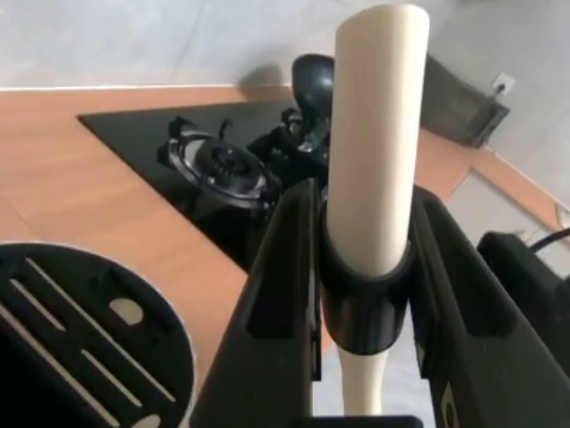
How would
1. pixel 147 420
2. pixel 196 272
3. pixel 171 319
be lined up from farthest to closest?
pixel 196 272, pixel 171 319, pixel 147 420

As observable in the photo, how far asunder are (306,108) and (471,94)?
917mm

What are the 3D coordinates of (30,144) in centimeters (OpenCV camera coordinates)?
(-28.1, -7.7, 54.2)

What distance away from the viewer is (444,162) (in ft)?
4.43

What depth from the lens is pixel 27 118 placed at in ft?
1.86

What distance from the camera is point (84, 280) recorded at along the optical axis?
260mm

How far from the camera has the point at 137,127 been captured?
662 mm

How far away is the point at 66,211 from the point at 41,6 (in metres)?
0.24

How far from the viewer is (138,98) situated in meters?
0.72

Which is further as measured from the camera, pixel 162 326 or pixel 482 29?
pixel 482 29

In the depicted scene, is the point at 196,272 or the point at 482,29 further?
the point at 482,29

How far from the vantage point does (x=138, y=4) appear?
24.91 inches

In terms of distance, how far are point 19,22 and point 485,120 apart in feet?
4.67

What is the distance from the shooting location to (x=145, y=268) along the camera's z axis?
1.613ft

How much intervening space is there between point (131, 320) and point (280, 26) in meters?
0.78

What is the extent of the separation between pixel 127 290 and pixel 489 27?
1754 mm

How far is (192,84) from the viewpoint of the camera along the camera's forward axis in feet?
2.73

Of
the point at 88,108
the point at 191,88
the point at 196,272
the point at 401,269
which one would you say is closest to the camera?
the point at 401,269

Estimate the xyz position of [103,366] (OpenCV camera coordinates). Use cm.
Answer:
(-8.6, 7.3, 22.8)

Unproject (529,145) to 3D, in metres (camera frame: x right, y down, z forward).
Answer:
(0.900, -0.252, 1.642)

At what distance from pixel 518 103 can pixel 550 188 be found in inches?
13.22

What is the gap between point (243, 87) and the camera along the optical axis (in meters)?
0.95

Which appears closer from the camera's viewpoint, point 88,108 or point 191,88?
point 88,108
